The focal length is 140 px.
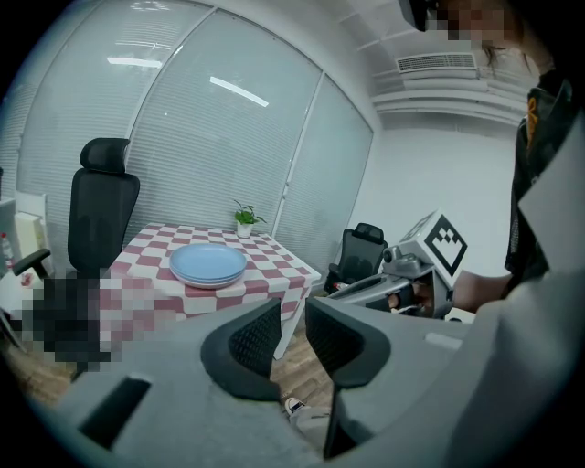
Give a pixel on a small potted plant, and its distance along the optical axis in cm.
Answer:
(242, 219), 82.9 cm

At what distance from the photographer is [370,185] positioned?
5.531 feet

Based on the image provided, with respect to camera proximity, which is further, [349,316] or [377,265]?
[377,265]

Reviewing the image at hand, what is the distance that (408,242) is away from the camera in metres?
0.136

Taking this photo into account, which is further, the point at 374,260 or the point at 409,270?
the point at 374,260

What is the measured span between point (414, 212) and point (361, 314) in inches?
74.50

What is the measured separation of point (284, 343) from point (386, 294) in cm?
97.2

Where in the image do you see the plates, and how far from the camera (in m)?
(209, 264), 0.435 m

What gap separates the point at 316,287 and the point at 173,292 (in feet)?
5.894

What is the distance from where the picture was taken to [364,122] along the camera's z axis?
4.571ft

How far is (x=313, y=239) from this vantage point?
1.511 metres

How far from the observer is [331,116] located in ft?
3.586

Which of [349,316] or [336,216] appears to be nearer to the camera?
[349,316]

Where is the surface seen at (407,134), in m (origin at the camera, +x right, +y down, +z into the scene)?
(1.594, -1.357, 1.349)

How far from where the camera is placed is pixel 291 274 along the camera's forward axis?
577 millimetres

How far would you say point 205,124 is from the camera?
2.028 ft

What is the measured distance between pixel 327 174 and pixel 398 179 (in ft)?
3.324

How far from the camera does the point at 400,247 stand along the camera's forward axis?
0.505 ft

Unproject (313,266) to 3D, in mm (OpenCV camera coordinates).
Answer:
(251, 430, 1673)
